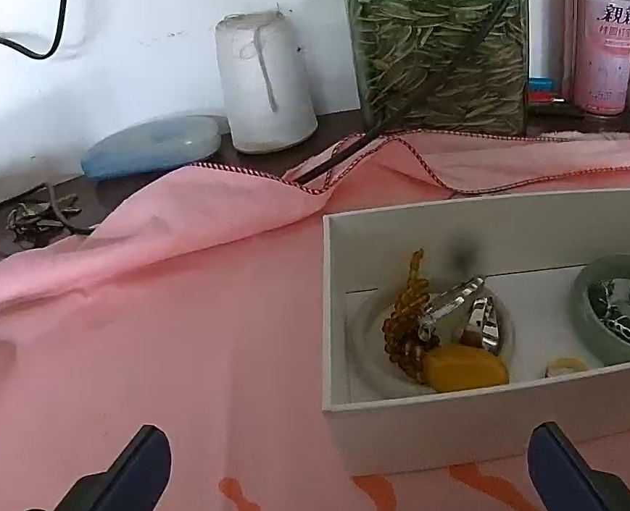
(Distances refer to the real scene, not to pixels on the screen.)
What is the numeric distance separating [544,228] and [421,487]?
0.412ft

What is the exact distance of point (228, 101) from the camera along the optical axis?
35.0 cm

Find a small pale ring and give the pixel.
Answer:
(563, 368)

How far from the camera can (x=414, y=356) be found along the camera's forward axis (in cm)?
15.5

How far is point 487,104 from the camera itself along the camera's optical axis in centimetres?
26.3

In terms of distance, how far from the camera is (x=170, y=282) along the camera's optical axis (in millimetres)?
247

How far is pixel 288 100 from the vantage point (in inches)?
13.51

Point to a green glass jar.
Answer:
(439, 35)

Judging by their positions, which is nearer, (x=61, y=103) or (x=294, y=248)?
(x=294, y=248)

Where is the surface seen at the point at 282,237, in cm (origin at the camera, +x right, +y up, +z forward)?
(-1.9, 1.1, 25.8)

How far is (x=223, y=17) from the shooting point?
0.35 meters

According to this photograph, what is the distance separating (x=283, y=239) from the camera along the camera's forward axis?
0.26 meters

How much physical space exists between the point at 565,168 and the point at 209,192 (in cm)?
22.1

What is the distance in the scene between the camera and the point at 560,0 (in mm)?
324

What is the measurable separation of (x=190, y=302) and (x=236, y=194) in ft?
0.21

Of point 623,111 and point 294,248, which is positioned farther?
point 623,111

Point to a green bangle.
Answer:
[587, 318]

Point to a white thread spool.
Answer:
[265, 83]

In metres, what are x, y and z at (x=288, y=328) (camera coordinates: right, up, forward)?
(-0.012, -0.033, 0.203)

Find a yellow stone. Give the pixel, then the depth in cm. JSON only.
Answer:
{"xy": [467, 368], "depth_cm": 14.7}

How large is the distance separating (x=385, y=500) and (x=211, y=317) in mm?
126

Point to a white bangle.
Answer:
(371, 372)

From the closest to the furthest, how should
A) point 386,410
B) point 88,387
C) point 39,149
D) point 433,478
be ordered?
point 386,410, point 433,478, point 88,387, point 39,149
